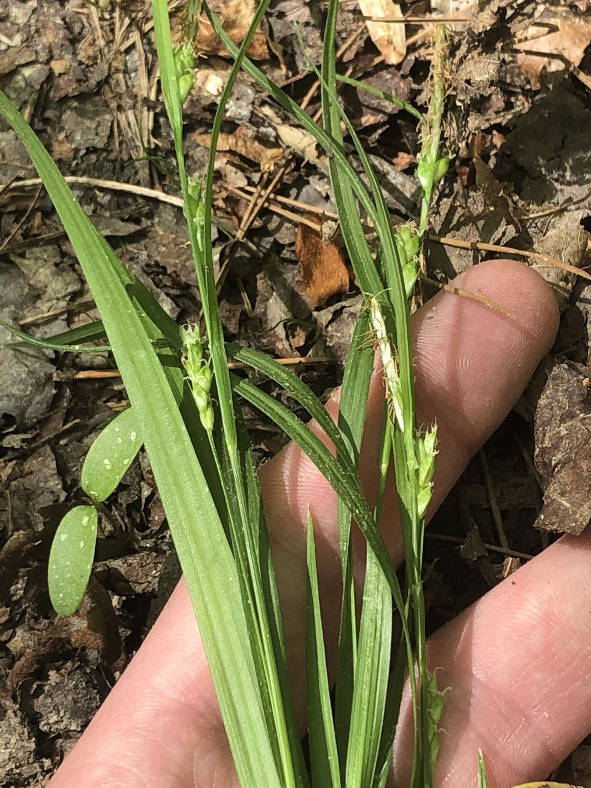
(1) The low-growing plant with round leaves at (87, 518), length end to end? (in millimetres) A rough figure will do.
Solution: 27 millimetres
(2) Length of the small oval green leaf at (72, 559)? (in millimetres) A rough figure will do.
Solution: 14 millimetres
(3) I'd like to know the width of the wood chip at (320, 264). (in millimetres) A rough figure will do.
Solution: 6 millimetres
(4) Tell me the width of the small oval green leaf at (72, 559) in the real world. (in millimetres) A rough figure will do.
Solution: 5 millimetres
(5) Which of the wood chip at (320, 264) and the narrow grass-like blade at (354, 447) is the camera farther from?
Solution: the wood chip
